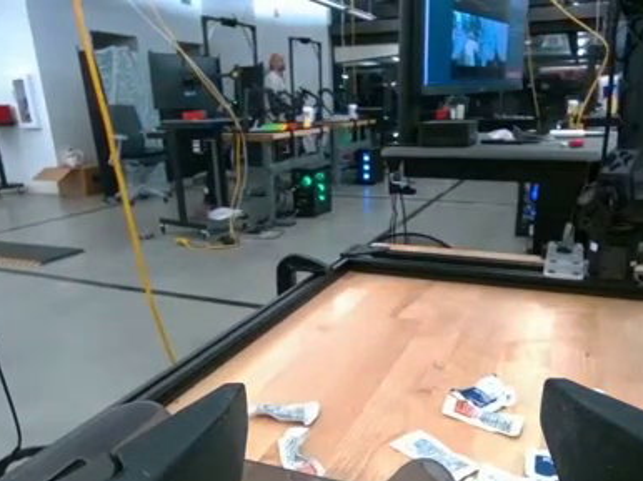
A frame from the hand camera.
[request] Is the white packet @ <415, 443> right of the gripper or left of it?
[reply] right
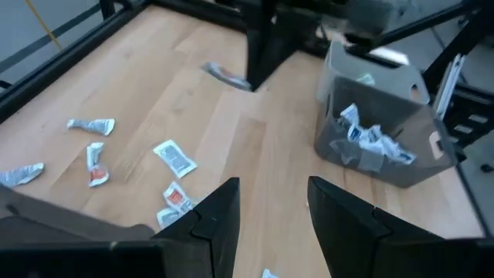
[request] Is the small white packet @ <168, 151> right of the gripper or left of it?
[reply] left
